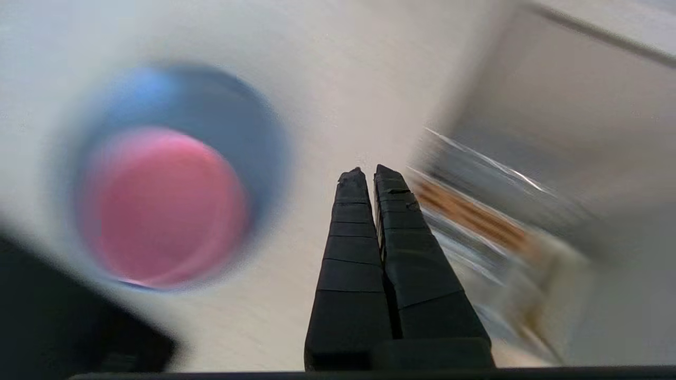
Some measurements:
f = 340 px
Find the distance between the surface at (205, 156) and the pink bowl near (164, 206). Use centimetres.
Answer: 5.5 centimetres
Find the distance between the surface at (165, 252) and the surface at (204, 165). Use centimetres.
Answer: 8.2 centimetres
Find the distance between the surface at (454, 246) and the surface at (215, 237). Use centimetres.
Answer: 43.6 centimetres
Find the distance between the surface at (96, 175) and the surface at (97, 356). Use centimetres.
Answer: 15.3 centimetres
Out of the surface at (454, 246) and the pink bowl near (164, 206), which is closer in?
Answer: the pink bowl near (164, 206)
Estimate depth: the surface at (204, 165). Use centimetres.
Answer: 30.3 centimetres
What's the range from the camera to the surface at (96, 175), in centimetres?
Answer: 30.0 centimetres
